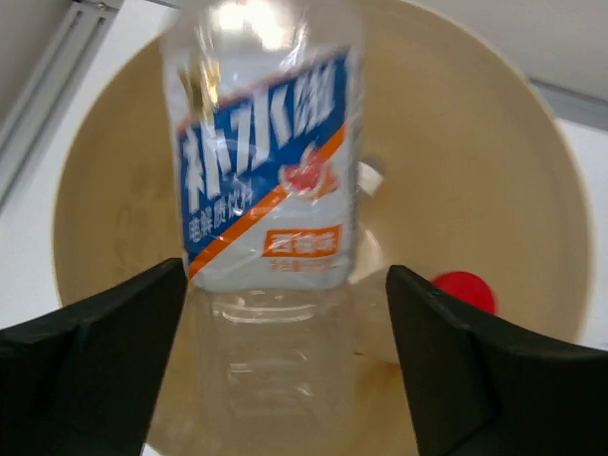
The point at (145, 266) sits 9 in from the camera.
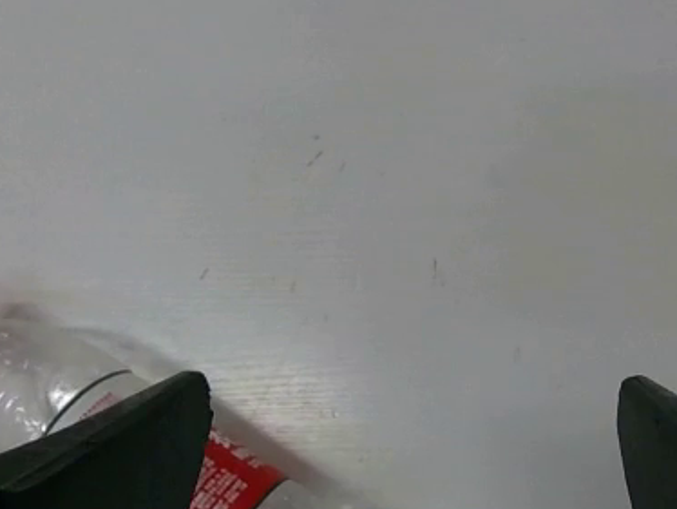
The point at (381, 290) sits 14 in from the camera.
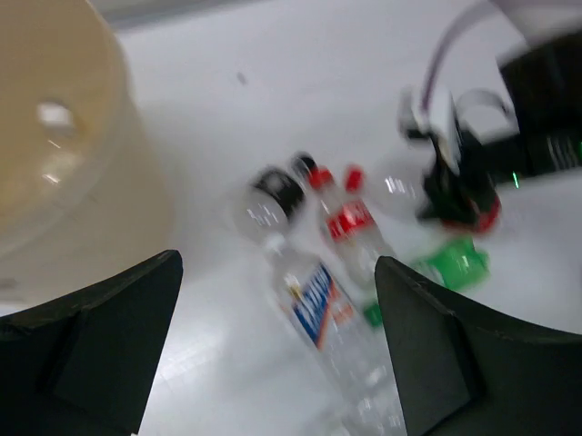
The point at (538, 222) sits 20 in from the camera.
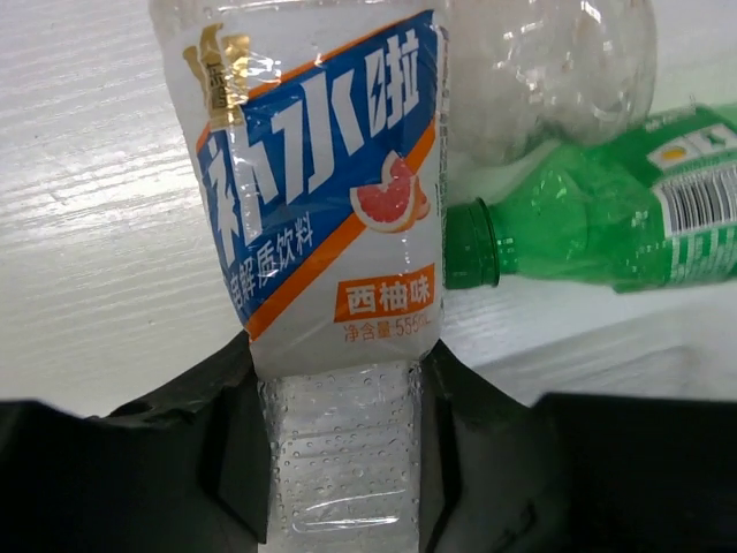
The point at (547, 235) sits 6 in from the camera.
